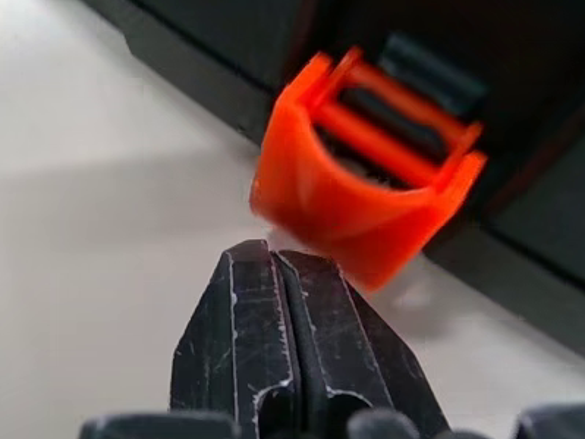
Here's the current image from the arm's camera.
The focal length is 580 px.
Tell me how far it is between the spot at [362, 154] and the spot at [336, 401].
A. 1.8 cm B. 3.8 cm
B. 3.8 cm
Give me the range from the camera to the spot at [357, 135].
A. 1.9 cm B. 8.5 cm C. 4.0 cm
B. 8.5 cm
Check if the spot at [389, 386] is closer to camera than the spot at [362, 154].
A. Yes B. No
A. Yes
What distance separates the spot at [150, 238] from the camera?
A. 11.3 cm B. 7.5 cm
A. 11.3 cm
